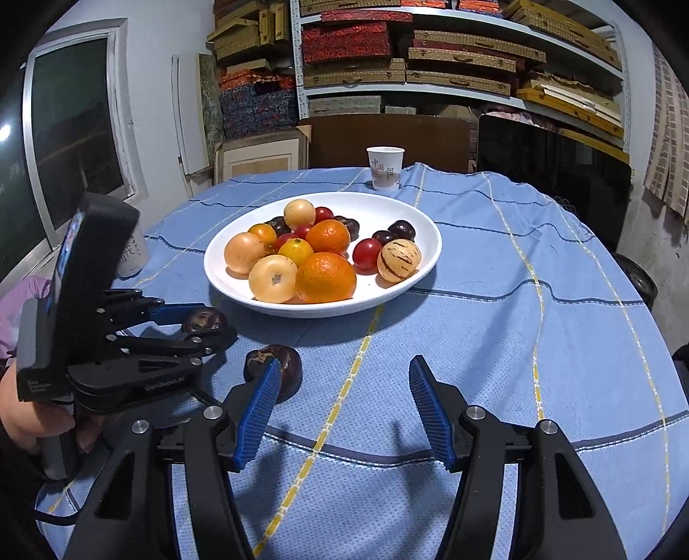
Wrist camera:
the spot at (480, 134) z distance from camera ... 37 in
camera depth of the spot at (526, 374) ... 6 in
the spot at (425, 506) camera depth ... 4 in
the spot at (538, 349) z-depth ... 7 in
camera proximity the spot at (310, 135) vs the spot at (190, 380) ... the spot at (190, 380)
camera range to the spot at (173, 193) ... 48 in
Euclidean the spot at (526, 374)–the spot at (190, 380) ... 9 in
